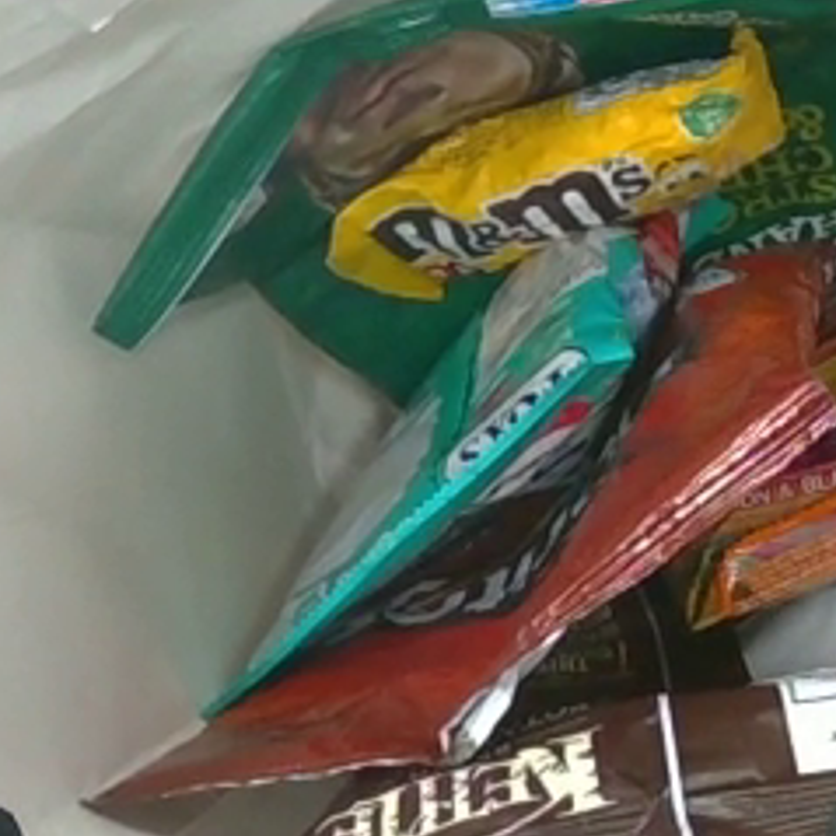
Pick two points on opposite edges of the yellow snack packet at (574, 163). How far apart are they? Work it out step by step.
True size ≈ 12.4 cm
Edge pixels: (330, 258), (774, 87)
Size in pixels = √((774 - 330)² + (258 - 87)²) = 476 px
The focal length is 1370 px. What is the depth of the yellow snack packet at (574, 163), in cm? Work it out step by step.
Depth = focal length · true size / size in pixels = 1370 · 12.4 / 476 = 35.7 cm
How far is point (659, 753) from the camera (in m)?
0.24
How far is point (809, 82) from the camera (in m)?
0.36
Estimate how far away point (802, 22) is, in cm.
32.2
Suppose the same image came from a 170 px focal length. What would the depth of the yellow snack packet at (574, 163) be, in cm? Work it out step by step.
Depth = focal length · true size / size in pixels = 170 · 12.4 / 476 = 4.4 cm
